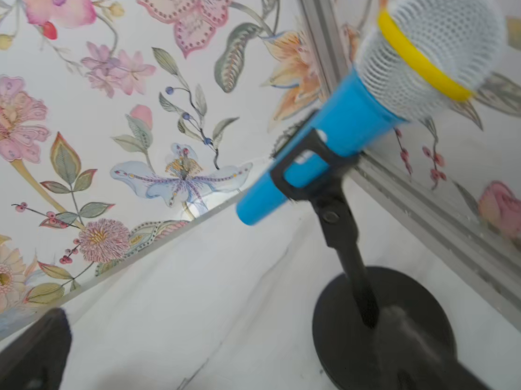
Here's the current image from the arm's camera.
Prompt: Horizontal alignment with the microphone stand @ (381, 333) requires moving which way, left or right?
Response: Right.

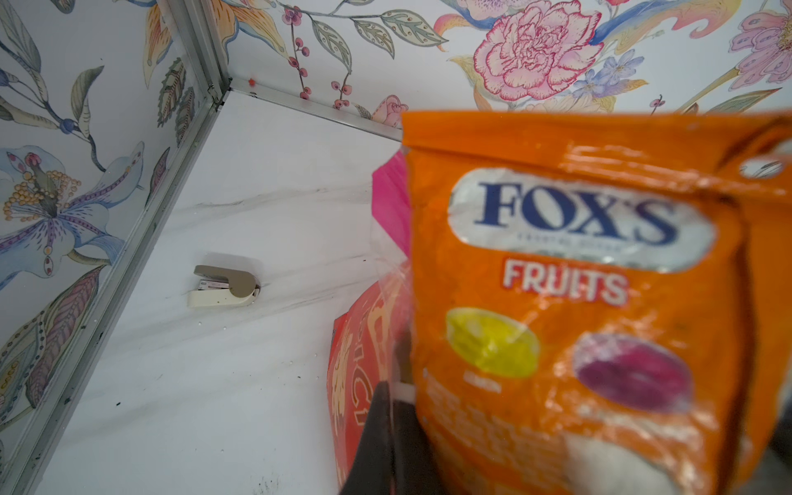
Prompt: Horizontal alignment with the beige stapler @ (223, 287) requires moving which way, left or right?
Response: Left.

